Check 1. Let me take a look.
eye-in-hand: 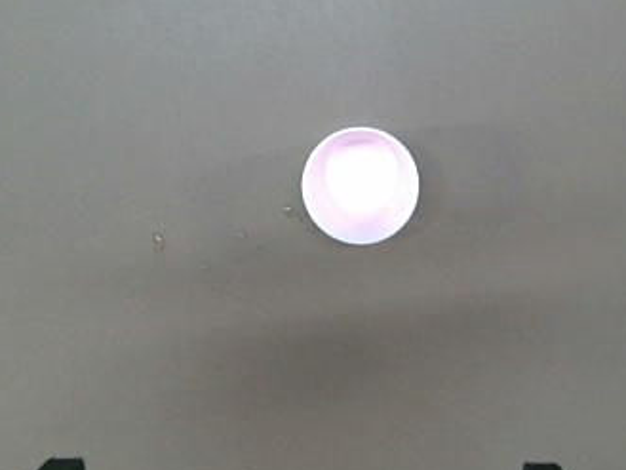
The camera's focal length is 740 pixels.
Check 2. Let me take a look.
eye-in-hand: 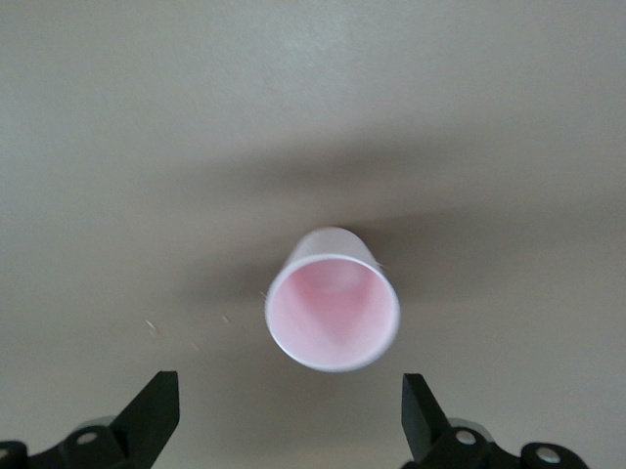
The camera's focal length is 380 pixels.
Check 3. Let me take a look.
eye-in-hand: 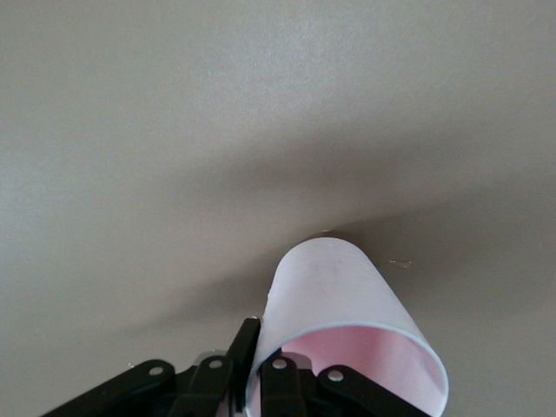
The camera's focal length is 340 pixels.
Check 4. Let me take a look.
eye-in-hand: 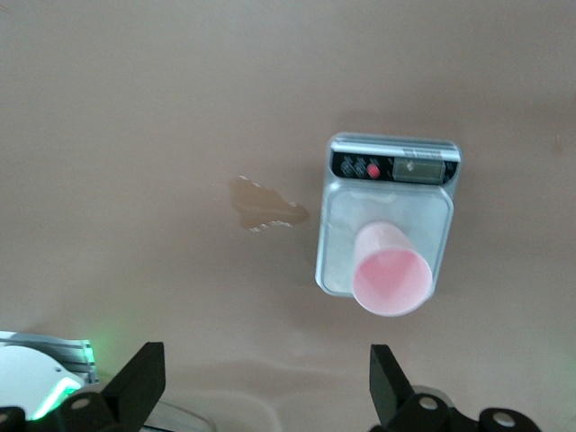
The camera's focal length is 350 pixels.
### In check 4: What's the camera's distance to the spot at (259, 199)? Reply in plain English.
About 43.9 cm from the camera.

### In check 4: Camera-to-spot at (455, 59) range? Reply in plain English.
About 35.8 cm.

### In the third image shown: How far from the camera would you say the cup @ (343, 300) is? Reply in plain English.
The depth is 13.1 cm.

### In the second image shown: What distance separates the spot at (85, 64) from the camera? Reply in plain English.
Its depth is about 25.2 cm.

